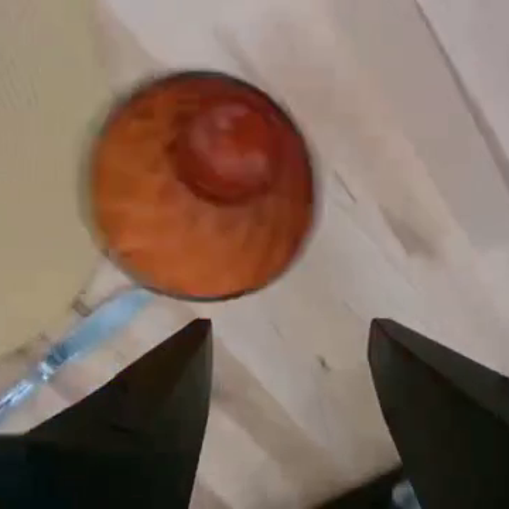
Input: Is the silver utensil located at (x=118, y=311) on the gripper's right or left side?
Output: left
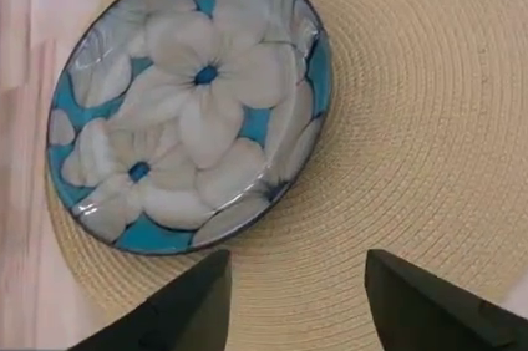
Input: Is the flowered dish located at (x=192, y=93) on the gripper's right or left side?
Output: left
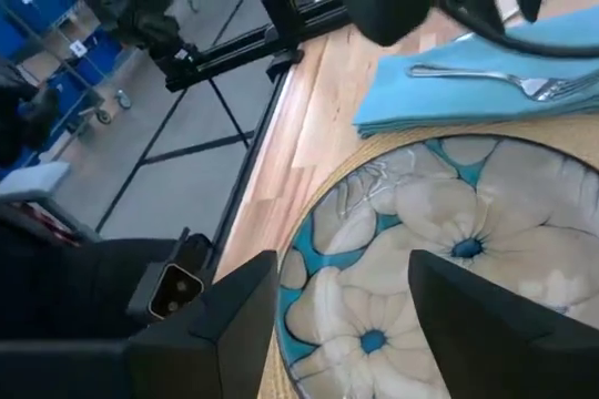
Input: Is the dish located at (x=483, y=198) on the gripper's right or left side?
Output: right
